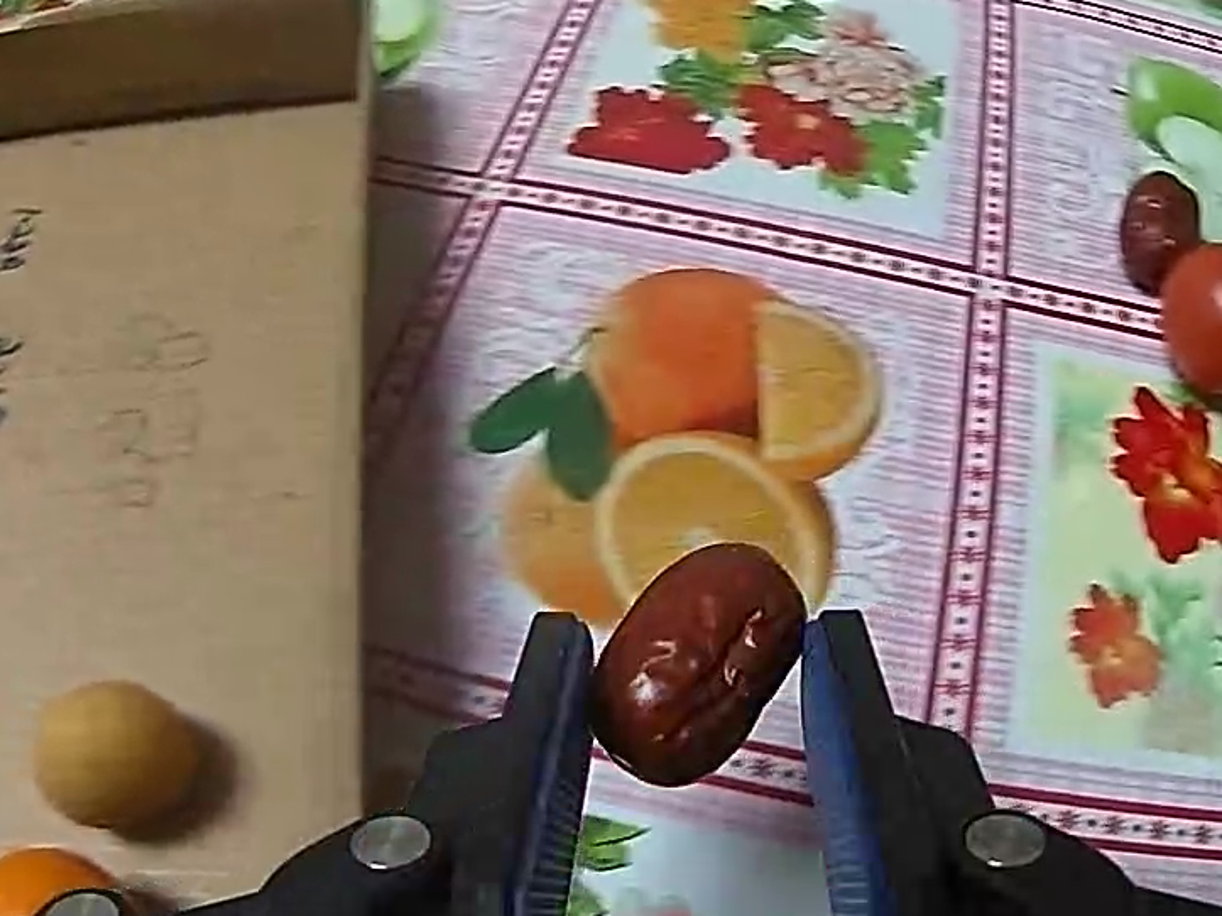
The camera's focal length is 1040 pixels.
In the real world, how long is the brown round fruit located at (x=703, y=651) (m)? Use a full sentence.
In real life, the brown round fruit located at (x=703, y=651) is about 0.031 meters long.

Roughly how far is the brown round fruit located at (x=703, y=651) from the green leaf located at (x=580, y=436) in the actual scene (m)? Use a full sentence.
Taking depth into account, the brown round fruit located at (x=703, y=651) and the green leaf located at (x=580, y=436) are 0.100 meters apart.

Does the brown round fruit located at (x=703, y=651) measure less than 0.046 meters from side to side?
yes

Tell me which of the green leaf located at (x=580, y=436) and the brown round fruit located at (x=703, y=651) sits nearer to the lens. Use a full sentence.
Of the green leaf located at (x=580, y=436) and the brown round fruit located at (x=703, y=651), the shallower in depth is the brown round fruit.

